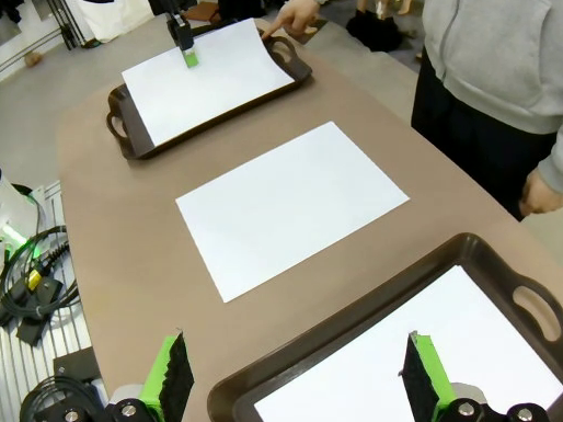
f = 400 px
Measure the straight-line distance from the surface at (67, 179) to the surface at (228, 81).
Roughly 15.2 inches.
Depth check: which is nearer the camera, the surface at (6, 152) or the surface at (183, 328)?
The surface at (183, 328).
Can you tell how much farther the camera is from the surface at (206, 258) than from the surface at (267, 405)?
Roughly 5.5 inches.
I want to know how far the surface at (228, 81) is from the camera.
Roughly 31.1 inches.
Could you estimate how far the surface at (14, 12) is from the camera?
Roughly 110.6 inches.
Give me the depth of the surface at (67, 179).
Roughly 28.1 inches.
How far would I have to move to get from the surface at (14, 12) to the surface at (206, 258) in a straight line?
Roughly 152.4 inches.
